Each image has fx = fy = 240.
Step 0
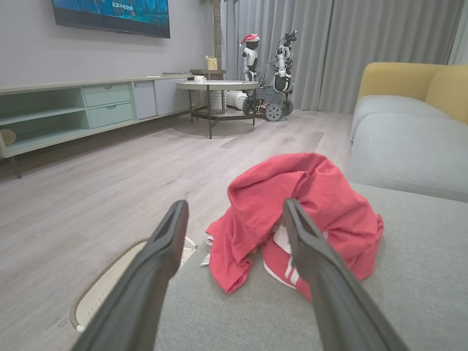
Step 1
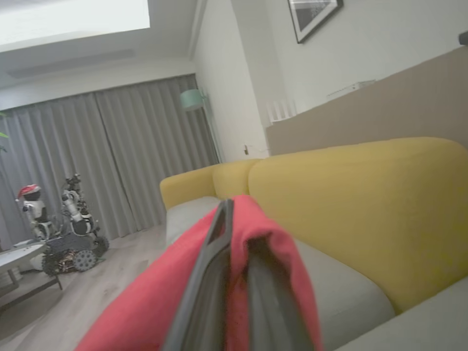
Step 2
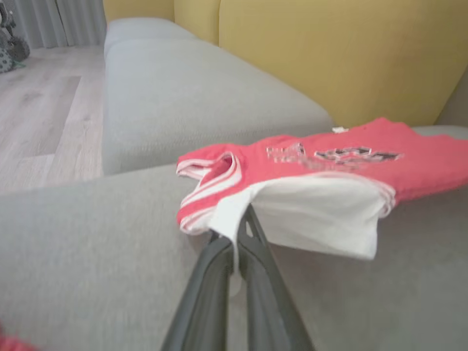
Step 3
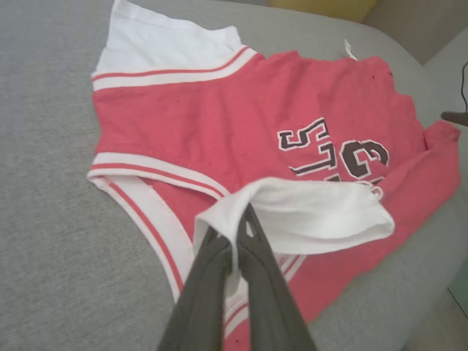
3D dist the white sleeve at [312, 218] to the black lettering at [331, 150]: 0.13 m
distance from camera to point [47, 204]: 0.14 m
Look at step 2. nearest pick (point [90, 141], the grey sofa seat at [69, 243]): the grey sofa seat at [69, 243]
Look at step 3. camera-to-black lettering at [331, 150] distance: 0.24 m
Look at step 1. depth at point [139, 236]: 3.15 m
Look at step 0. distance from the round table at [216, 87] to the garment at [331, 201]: 1.99 m
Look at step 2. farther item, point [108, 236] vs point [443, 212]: point [443, 212]
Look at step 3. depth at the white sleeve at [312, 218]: 0.13 m
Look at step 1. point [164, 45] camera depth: 3.29 m
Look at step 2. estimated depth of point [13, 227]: 0.24 m
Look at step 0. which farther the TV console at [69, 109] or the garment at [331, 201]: the TV console
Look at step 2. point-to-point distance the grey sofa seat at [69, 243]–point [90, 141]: 1.06 m
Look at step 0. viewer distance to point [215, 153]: 1.84 m
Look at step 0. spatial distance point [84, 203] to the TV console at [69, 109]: 0.86 m
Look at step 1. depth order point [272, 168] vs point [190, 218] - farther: point [190, 218]
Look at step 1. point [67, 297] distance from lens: 1.80 m
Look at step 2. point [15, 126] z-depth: 1.19 m
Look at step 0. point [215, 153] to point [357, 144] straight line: 0.99 m
